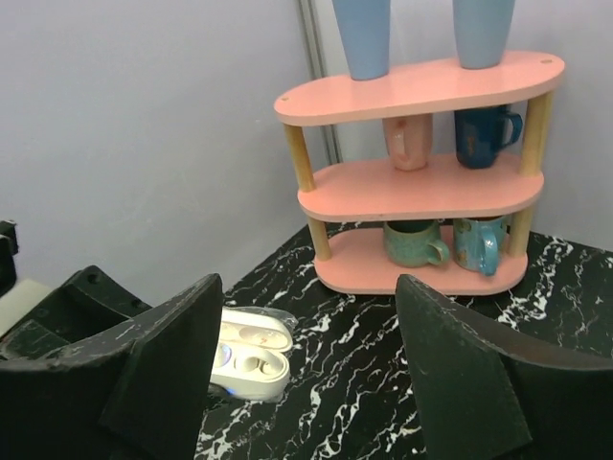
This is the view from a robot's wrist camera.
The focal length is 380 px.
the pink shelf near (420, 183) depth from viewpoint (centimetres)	62.3
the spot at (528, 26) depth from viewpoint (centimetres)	56.2
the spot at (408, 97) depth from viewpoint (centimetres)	48.5
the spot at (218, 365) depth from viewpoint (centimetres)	20.9
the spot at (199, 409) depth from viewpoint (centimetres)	12.0
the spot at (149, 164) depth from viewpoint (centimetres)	65.4
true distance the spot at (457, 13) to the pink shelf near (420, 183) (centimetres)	24.6
